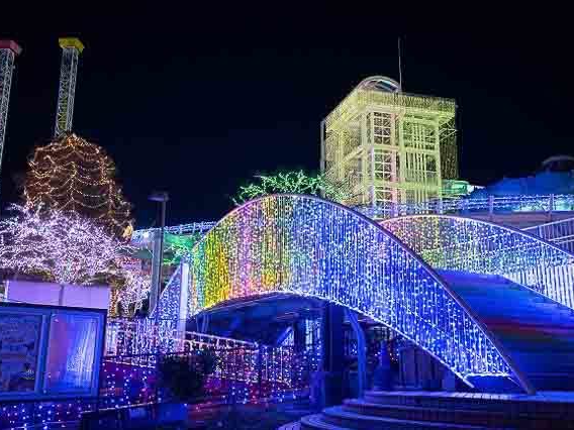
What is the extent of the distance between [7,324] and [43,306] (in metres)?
0.50

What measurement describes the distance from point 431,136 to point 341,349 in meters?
34.0

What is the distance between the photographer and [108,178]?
33.3 metres

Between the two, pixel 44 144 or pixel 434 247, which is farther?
pixel 44 144

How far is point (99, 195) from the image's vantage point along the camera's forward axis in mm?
32684

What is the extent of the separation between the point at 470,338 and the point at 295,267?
5807 mm

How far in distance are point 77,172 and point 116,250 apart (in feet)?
17.0

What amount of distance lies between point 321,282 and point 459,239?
11.5 feet

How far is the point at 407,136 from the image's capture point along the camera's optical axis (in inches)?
1750

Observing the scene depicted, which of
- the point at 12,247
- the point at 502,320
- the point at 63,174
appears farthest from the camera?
the point at 63,174

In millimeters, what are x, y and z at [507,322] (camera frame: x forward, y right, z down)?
(10044, 3577, 1744)

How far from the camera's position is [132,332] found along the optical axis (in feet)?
57.6

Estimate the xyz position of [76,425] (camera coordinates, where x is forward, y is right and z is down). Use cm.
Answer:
(1021, -351, 351)

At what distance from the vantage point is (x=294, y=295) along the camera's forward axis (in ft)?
49.0

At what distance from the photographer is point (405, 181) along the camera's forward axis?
1679 inches

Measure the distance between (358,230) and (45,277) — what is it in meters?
21.1

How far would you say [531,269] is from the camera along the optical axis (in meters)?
12.0

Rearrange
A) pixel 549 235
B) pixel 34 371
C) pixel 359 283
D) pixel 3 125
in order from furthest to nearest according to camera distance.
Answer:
pixel 3 125, pixel 549 235, pixel 359 283, pixel 34 371

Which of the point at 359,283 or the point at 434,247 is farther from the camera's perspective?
the point at 434,247

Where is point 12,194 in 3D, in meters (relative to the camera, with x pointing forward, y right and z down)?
(41.33, -18.53, -1.40)

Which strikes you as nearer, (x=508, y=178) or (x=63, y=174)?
(x=63, y=174)

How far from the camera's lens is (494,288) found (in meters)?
12.0

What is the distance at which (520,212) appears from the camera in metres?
24.7
